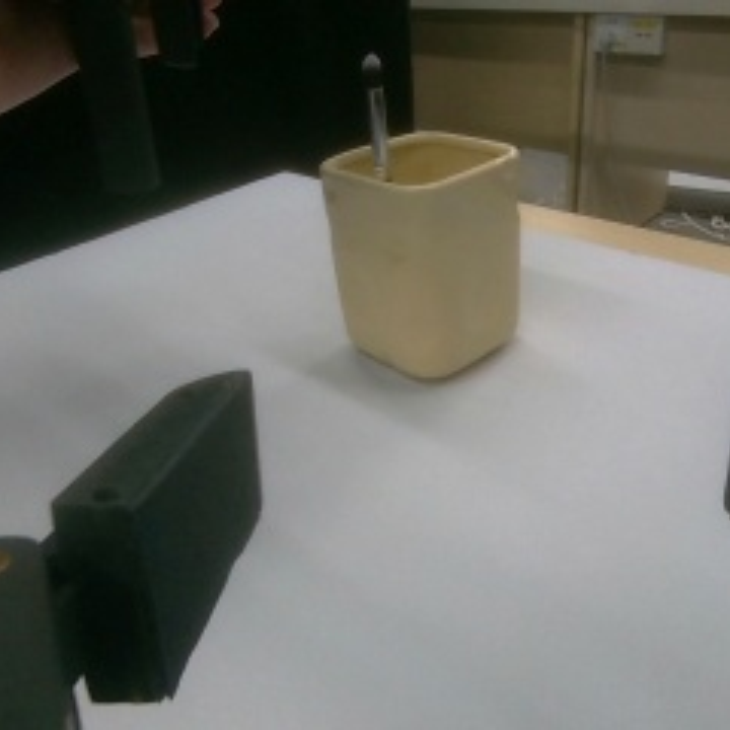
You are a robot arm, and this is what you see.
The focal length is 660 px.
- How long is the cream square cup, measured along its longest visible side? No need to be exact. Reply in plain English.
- Somewhere around 137 mm.
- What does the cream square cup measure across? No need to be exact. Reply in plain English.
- It's about 95 mm across.
